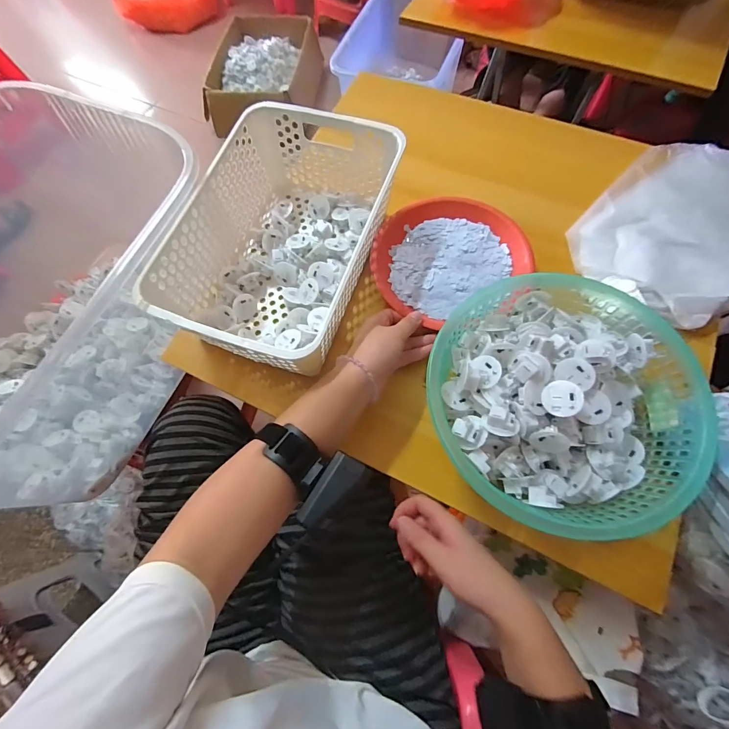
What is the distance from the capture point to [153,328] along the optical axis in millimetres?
567

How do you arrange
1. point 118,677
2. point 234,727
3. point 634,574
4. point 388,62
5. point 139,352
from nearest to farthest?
point 118,677 → point 234,727 → point 634,574 → point 139,352 → point 388,62

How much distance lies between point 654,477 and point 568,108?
1.15m

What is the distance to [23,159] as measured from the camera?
1.15m

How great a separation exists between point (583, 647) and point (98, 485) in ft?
2.00

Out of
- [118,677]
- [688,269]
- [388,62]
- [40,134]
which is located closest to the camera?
[118,677]

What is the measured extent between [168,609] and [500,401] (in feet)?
1.01

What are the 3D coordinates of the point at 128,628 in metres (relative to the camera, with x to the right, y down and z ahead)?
(-0.140, 0.154, 0.215)

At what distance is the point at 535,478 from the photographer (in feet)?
1.25

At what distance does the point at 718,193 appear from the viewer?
21.40 inches

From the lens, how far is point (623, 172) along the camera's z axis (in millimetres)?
551

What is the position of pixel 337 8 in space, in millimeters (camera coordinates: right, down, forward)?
(-126, -1548, 1605)

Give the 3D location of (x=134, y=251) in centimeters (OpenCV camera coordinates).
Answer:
(-23.0, -11.2, 35.5)

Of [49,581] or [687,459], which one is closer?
[687,459]

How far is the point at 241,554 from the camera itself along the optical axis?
0.958 ft

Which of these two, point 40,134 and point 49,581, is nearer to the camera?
point 49,581

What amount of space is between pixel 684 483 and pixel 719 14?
108.1cm

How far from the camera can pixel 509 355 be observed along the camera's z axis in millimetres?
382

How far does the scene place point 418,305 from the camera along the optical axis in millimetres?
467

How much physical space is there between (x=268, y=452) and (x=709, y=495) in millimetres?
401

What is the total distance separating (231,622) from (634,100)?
1.71m

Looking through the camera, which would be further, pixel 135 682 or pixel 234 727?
pixel 234 727

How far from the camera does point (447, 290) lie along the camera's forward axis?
471 millimetres
